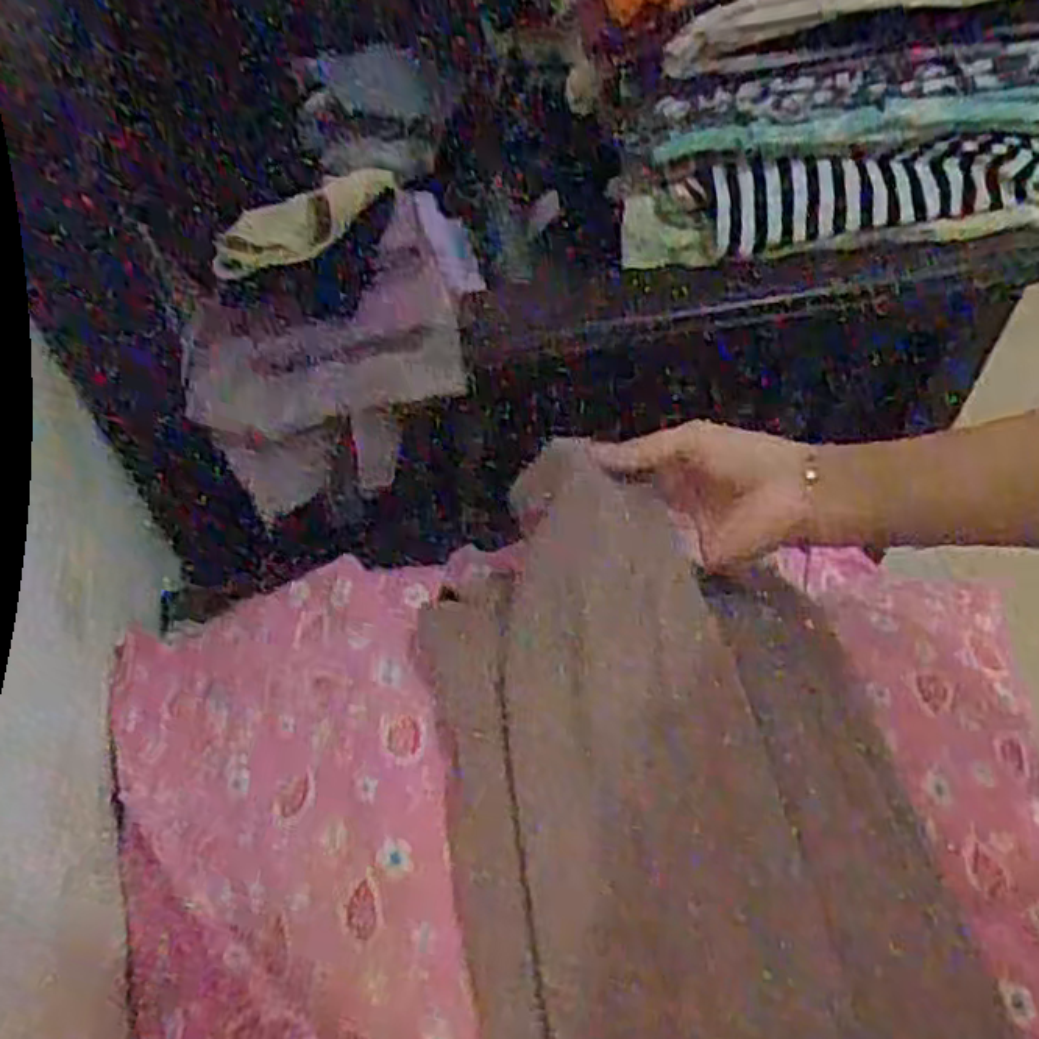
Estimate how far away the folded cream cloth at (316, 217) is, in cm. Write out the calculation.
Opposite edges: (212, 262), (397, 188)
Physical span ≈ 12.3 cm
Span in pixels = √((397 − 212)² + (262 − 188)²) = 199 px
Focal length ≈ 1060 px
Depth = focal length × physical span / span in pixels = 1060 × 12.3 / 199 = 65.5 cm
